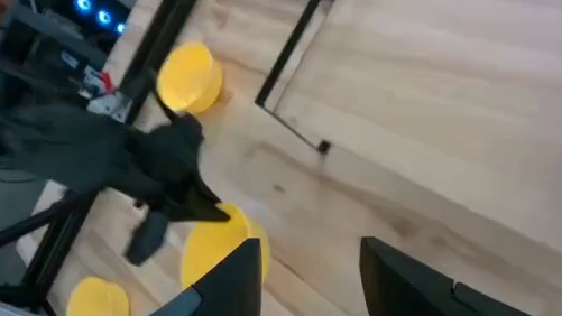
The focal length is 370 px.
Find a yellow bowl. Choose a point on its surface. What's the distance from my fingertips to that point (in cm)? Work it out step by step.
Where the fingertips would meet: pixel (320, 260), depth: about 10.9 cm
Yellow bowl: pixel (190, 79), depth: about 60.0 cm
Forward = object depth - fingertip depth = 60.0 - 10.9 = 49.1 cm
Right of the fingertips: about -16.7 cm
Down from the fingertips: about -21.4 cm
Total distance = sqrt(forward^2 + right^2 + down^2) = sqrt(49.1^2 + (-16.7)^2 + (-21.4)^2) = 56.1 cm
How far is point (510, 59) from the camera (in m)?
0.261
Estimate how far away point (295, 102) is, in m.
0.348
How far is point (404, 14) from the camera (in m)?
0.307
